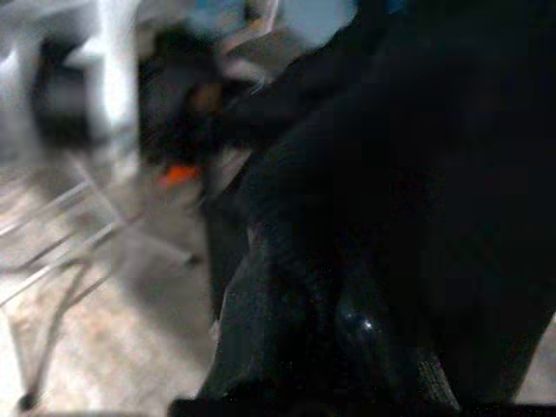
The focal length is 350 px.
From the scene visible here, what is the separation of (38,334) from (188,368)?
0.429 metres

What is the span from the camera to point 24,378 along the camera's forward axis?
0.854 metres

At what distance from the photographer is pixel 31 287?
1001mm

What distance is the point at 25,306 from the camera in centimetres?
95.6

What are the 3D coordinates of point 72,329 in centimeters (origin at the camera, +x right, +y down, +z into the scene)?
(-54.1, 33.3, 90.4)

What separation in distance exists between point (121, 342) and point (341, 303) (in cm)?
97.0

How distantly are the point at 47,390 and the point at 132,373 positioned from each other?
0.681 ft

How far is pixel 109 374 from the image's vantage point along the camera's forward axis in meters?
0.845

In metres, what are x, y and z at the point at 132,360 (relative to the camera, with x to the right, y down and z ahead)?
(-0.360, 0.387, 0.848)

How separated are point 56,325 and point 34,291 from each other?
0.478 feet

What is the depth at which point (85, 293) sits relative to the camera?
0.966 metres

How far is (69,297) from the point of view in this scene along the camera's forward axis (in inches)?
37.76

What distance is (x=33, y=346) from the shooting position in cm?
89.5

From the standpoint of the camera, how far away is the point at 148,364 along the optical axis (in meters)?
0.836

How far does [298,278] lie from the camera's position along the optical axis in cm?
6.0

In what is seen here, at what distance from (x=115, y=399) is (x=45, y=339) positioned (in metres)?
0.260

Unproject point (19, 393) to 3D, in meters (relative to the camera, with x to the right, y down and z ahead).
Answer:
(-0.625, 0.459, 0.834)
